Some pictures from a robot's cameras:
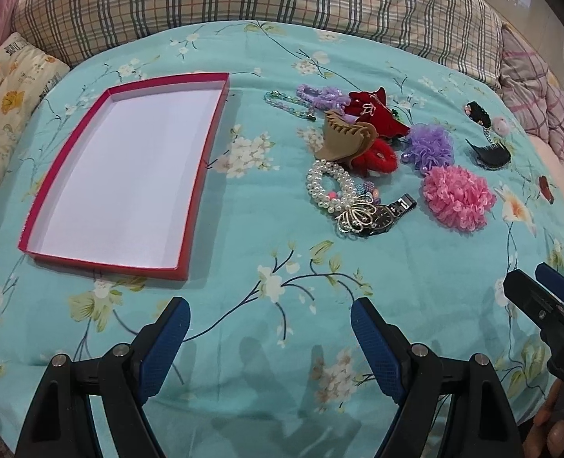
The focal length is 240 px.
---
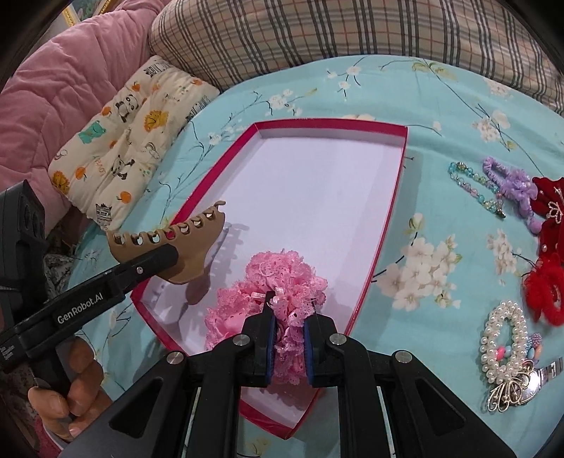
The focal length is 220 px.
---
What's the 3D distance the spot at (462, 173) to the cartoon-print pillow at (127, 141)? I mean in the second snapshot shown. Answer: Roughly 58.9 centimeters in a straight line.
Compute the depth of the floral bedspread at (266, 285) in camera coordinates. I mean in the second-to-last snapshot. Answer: 17.8 centimeters or so.
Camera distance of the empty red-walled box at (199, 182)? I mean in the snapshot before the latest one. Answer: 20.7 centimeters from the camera.
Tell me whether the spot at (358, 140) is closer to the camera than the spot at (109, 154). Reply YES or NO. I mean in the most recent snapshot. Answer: YES
